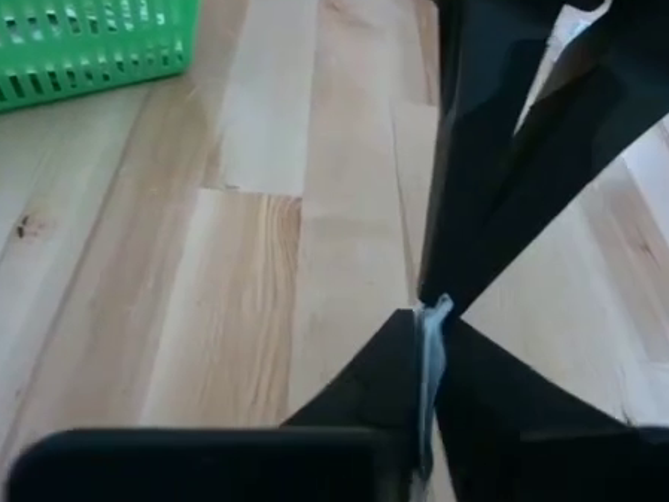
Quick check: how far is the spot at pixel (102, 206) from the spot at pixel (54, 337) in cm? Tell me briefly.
5.9 cm or so.
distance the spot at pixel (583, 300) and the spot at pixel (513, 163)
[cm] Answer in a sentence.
They're about 13.5 cm apart.
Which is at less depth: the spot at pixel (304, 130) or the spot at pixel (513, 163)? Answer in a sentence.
The closer one is the spot at pixel (513, 163).
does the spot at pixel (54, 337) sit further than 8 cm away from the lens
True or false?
True
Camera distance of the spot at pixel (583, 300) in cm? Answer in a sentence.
It's about 19.6 cm away.
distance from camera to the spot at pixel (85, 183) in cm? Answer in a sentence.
The camera is 20.9 cm from the spot at pixel (85, 183).
